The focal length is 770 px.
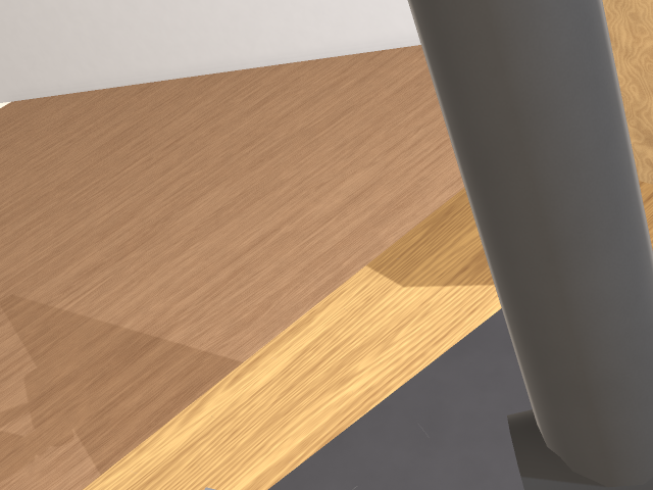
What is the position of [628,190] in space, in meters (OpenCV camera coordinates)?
(0.098, -0.018, 0.250)

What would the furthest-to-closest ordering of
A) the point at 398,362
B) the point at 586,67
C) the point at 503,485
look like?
the point at 398,362 → the point at 503,485 → the point at 586,67

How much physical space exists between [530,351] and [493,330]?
402 mm

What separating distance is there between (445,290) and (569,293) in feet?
1.583

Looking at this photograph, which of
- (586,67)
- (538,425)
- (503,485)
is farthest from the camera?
(503,485)

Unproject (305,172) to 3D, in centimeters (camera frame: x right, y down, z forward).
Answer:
(-7.3, -25.4, 266.9)

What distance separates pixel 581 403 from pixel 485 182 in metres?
0.092

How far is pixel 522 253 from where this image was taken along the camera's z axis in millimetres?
258

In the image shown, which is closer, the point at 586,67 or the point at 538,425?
the point at 586,67

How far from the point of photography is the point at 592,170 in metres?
0.240

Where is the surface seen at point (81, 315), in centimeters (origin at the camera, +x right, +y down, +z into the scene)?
(-79.2, 22.9, 246.9)

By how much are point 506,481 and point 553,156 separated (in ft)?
1.255

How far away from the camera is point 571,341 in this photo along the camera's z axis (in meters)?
0.267

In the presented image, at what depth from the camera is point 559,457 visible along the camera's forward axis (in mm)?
305

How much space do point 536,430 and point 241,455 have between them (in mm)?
400

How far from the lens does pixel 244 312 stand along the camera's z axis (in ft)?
7.131

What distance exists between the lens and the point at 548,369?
10.99 inches

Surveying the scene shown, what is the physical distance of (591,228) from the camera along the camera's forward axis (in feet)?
0.811

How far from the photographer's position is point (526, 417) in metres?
0.330

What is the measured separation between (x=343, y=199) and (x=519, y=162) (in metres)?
2.210

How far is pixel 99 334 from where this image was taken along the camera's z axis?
92.54 inches

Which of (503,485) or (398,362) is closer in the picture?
(503,485)
